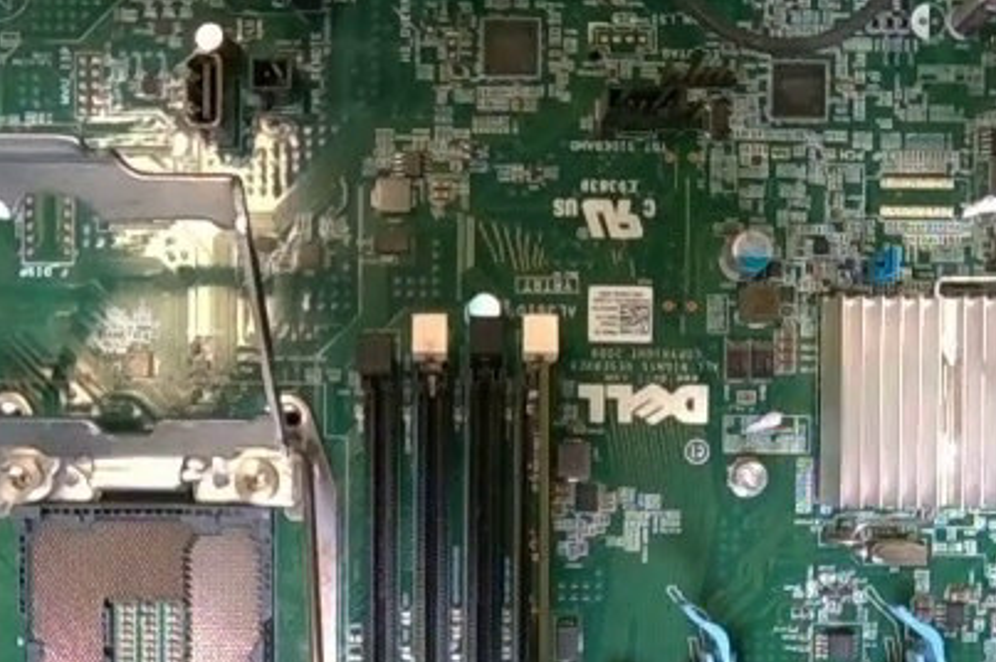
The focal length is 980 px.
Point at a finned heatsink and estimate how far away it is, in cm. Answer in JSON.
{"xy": [937, 401], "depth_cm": 18.9}
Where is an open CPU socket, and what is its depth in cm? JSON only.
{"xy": [149, 653], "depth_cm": 19.8}
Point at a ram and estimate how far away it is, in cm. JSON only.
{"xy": [542, 591], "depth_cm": 19.6}
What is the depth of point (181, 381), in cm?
19.8
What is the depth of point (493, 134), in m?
0.197
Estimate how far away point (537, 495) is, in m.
0.197
